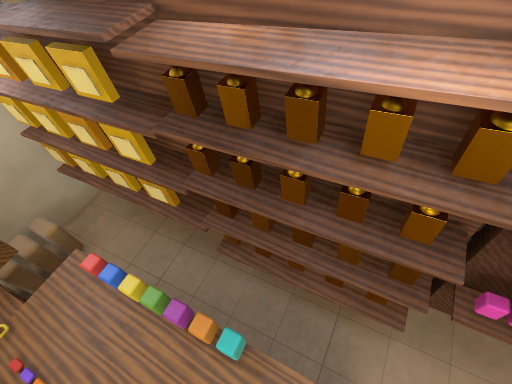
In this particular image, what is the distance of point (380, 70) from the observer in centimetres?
75.7

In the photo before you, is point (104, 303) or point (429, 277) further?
point (104, 303)

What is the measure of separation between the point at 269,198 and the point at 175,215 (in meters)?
1.102

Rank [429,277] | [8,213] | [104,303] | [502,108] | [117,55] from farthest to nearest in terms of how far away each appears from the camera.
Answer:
[8,213], [104,303], [429,277], [117,55], [502,108]

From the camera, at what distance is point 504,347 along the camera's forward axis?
2217 mm

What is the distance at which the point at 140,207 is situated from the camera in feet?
12.005

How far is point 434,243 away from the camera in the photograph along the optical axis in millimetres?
1307

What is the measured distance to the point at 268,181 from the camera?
1.686m

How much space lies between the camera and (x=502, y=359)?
2.171m

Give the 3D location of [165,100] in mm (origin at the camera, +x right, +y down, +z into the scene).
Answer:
(-545, -551, 1659)

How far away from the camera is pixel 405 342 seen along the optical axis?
7.631 ft

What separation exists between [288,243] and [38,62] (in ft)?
6.116

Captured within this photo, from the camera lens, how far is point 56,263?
3087 mm

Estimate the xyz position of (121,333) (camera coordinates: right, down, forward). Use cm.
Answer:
(-93.7, 98.6, 191.9)

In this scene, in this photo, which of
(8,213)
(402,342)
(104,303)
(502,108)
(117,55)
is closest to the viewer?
(502,108)

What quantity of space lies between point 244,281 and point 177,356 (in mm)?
1137

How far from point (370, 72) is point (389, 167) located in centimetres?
42.5

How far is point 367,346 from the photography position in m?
2.344

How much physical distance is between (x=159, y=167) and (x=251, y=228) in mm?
816

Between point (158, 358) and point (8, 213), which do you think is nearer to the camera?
point (158, 358)

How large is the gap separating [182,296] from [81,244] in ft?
4.913

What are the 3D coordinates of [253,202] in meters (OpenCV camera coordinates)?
(-0.015, 0.061, 1.601)

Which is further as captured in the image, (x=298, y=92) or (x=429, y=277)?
(x=429, y=277)
